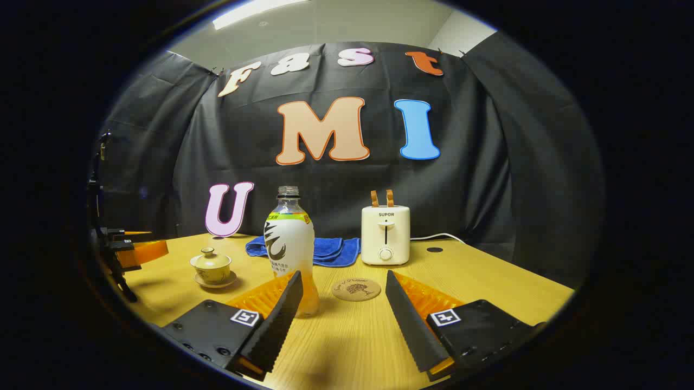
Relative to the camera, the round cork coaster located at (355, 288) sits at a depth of 28.5 centimeters.
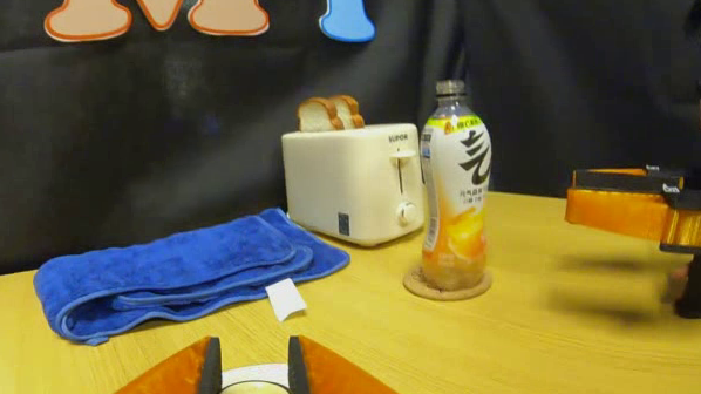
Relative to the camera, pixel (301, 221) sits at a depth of 56.5 centimeters.
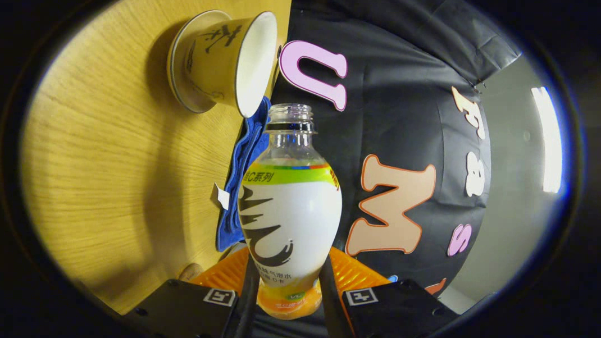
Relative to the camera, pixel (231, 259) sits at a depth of 10.0 centimeters.
